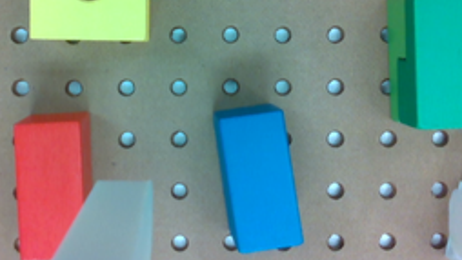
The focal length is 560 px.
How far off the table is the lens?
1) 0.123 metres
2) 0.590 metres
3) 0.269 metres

3)

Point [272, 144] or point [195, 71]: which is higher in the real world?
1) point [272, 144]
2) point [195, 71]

1)

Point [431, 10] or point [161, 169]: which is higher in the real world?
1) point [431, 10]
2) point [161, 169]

1)

